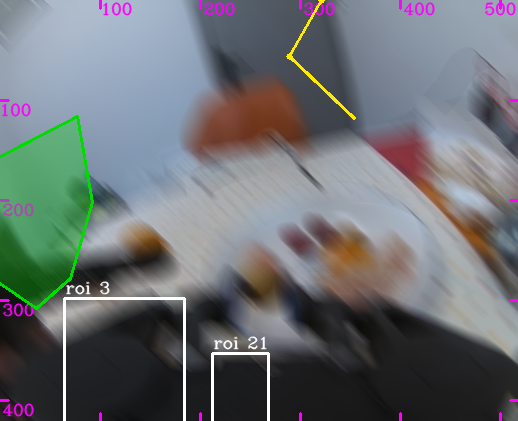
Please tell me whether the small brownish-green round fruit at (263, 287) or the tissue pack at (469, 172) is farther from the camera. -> the tissue pack
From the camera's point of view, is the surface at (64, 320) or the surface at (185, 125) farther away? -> the surface at (185, 125)
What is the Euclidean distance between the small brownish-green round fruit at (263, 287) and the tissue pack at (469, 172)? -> about 30.0 cm
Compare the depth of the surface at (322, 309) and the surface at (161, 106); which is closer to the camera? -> the surface at (322, 309)
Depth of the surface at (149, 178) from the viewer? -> about 166.2 cm
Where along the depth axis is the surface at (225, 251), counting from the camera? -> about 27.3 cm
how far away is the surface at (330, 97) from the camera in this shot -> about 166.6 cm
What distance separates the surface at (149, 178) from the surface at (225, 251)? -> about 157.8 cm
